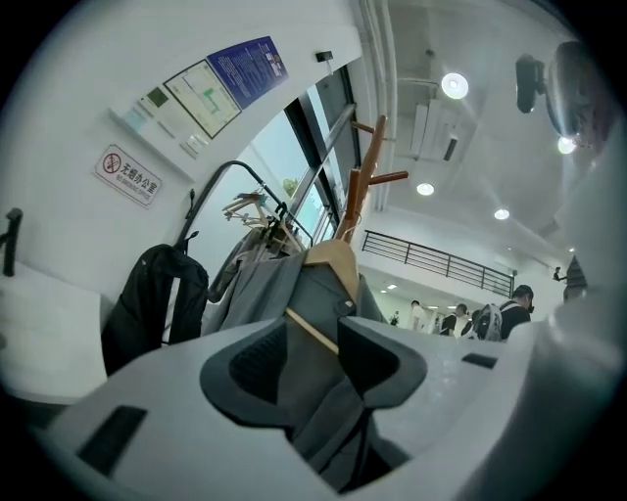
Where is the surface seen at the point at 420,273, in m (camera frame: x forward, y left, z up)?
(4.127, -3.486, -0.821)

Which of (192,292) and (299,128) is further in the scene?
(299,128)

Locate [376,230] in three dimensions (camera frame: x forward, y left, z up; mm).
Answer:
(5048, -2293, 642)

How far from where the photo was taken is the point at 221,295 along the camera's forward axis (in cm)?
91.8

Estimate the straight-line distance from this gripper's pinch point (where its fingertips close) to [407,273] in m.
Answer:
5.225

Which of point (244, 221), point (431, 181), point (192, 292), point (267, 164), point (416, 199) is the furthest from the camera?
point (416, 199)

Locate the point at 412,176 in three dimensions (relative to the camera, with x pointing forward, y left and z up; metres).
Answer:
(3.825, -3.115, 2.239)

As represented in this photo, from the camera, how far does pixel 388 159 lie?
325.4 centimetres

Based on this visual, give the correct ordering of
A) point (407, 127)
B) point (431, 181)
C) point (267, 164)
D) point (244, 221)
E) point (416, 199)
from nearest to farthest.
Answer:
1. point (244, 221)
2. point (267, 164)
3. point (407, 127)
4. point (431, 181)
5. point (416, 199)

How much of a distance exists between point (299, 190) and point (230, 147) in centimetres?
114.4

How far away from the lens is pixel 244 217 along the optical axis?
2.272 feet

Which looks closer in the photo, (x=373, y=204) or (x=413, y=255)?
(x=413, y=255)

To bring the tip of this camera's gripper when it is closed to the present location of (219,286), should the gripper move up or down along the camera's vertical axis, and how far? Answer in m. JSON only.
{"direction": "down", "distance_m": 0.208}

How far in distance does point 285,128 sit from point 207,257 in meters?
1.324

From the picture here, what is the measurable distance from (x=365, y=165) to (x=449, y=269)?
560.8cm

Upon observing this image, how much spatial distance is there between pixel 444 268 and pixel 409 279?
4.104 ft

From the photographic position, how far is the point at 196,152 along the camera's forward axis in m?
0.407

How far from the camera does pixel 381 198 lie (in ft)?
15.230

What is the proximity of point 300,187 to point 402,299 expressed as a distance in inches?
207.30

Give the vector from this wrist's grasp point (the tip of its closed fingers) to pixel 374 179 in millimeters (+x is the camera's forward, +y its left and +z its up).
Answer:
(187, -129, 206)

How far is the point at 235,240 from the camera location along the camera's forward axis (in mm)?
998

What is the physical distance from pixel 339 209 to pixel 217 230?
2.283 m

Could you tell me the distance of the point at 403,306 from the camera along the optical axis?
4.629 m

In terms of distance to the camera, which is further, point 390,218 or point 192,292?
point 390,218

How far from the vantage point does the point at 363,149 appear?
3143 mm

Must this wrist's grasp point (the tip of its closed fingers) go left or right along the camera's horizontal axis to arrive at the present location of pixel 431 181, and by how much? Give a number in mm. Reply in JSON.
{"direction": "right", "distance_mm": 3663}

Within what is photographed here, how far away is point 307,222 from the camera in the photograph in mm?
2002
